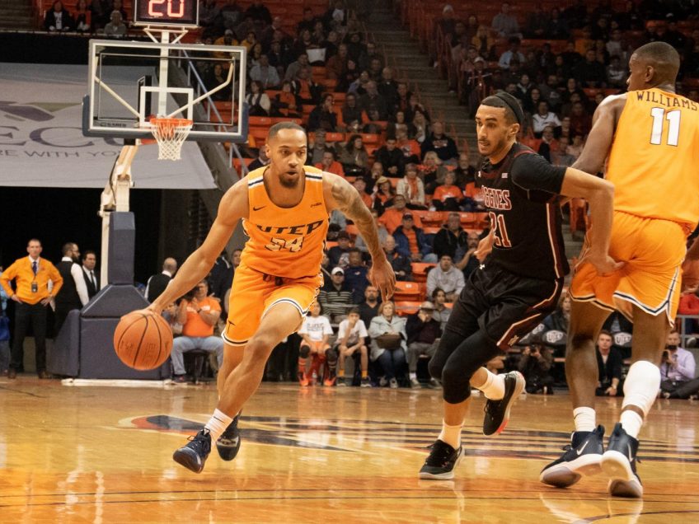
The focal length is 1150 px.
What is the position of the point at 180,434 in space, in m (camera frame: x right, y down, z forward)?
(-1.19, 1.21, 8.08)

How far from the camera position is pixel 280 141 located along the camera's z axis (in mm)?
6077

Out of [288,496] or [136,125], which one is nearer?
[288,496]

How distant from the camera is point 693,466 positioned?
7049 millimetres

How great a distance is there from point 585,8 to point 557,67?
2.52 metres

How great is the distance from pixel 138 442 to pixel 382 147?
1250 cm

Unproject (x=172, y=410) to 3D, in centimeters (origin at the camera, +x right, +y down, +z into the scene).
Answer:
(-159, 134, 1035)

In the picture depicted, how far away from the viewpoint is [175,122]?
13599 mm

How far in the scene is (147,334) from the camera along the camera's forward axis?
6543mm

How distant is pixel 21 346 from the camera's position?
51.6 ft

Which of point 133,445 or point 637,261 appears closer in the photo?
point 637,261

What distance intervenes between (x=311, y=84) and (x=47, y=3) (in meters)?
5.14

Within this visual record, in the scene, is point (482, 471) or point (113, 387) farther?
point (113, 387)

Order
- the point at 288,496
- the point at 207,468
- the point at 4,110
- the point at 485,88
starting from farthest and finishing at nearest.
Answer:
the point at 485,88, the point at 4,110, the point at 207,468, the point at 288,496

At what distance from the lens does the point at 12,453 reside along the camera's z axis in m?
6.61

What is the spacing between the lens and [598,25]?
23.7 meters

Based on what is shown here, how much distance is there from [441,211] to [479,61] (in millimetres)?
4785

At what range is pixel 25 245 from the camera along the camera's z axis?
21743mm

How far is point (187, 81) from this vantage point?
60.0 ft

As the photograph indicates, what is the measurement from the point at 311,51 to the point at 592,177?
56.0ft

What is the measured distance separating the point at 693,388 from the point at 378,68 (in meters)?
9.11

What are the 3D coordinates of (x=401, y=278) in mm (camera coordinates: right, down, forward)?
(792, 243, 17386)

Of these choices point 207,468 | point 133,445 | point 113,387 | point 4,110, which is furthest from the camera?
point 4,110
